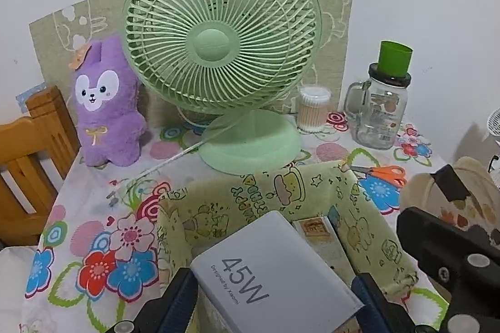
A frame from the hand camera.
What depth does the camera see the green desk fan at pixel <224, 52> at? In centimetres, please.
23.9
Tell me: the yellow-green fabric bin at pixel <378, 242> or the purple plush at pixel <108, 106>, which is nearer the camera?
yellow-green fabric bin
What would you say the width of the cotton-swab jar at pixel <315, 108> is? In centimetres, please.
6.0
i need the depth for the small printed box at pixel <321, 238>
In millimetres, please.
307
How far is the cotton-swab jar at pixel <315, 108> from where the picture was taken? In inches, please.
18.3
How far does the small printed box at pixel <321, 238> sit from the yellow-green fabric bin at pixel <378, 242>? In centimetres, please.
8.0
